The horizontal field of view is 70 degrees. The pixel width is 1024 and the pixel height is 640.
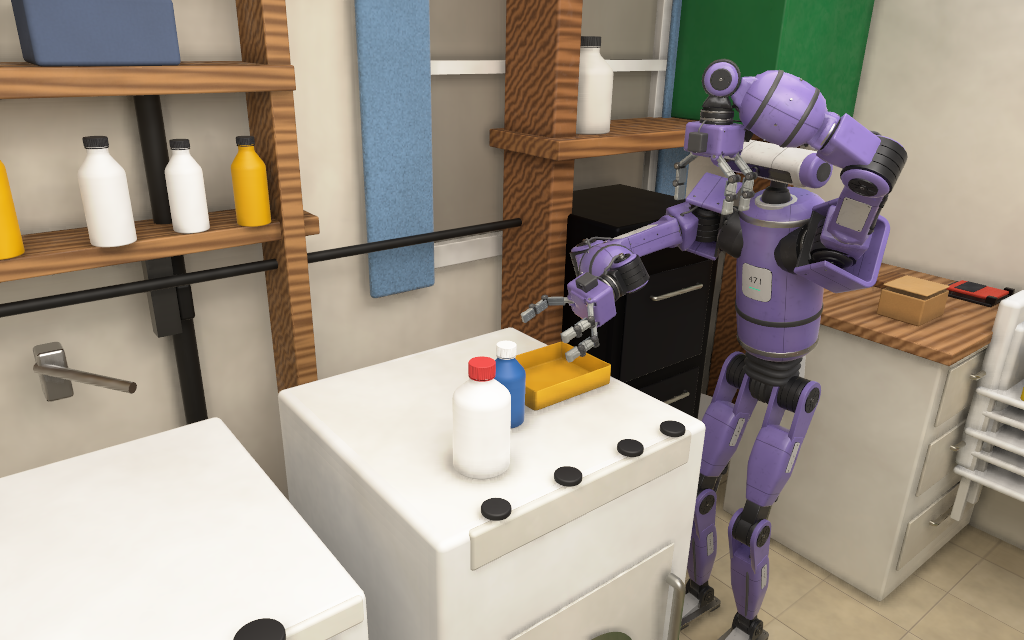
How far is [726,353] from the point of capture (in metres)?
3.62

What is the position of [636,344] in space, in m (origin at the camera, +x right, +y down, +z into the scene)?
(0.421, 0.083, 2.462)

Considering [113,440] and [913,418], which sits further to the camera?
[913,418]

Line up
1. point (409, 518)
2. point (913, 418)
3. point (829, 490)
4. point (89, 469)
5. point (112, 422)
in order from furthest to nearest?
point (829, 490) > point (913, 418) > point (112, 422) > point (89, 469) > point (409, 518)

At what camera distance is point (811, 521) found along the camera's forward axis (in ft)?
8.71

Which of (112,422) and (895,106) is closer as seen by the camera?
(112,422)

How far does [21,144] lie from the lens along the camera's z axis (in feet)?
5.54

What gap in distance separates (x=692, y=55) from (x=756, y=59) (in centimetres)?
28.6

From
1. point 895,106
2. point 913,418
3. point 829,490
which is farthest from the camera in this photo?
point 895,106

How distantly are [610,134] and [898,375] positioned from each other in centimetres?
119.3

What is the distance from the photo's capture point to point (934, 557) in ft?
8.99

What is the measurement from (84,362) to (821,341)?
2246mm

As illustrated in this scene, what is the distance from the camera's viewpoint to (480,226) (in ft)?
7.84

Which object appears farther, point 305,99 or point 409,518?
point 305,99

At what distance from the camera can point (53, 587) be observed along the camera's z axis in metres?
1.11

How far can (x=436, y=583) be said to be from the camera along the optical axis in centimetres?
122.4

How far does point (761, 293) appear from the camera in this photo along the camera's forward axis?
190.8 centimetres

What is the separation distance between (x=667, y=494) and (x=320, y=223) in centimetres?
130.2

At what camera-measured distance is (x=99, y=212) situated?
162.3cm

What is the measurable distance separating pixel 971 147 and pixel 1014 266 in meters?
0.46

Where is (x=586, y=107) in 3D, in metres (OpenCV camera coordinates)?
(0.239, -0.682, 2.335)

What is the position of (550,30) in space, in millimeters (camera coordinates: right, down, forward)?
(116, -870, 2187)

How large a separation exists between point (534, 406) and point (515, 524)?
14.97 inches
